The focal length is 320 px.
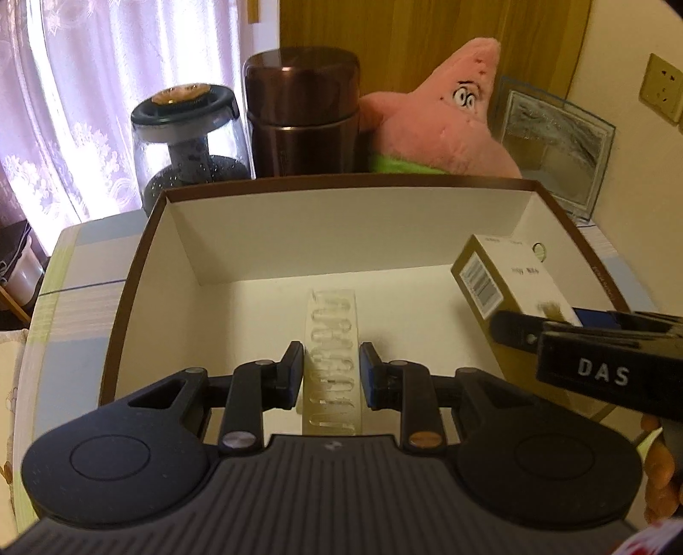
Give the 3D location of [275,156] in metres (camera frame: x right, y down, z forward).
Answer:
(-0.053, -0.106, 0.276)

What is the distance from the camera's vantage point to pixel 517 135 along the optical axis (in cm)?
38.4

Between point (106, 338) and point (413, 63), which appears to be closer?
point (106, 338)

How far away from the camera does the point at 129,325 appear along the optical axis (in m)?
0.15

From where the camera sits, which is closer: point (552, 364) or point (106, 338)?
point (552, 364)

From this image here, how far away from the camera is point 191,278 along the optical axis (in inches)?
10.89

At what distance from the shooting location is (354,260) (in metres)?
0.31

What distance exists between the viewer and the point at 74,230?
0.34m

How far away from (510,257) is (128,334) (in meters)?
0.23

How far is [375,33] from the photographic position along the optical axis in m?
0.29

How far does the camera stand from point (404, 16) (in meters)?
0.27

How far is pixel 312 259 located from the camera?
0.30 meters

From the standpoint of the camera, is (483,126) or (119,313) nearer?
(119,313)

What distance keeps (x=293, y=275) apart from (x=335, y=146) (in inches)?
5.13

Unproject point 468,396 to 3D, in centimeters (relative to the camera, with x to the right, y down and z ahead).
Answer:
(3.7, 3.4, 7.8)

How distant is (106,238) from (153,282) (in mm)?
231

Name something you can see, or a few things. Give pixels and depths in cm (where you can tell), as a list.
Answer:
- glass jar (188, 137)
- brown-rimmed white box (384, 239): 29.0 cm
- brown canister (301, 111): 24.5 cm

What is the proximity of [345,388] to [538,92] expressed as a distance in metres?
0.48
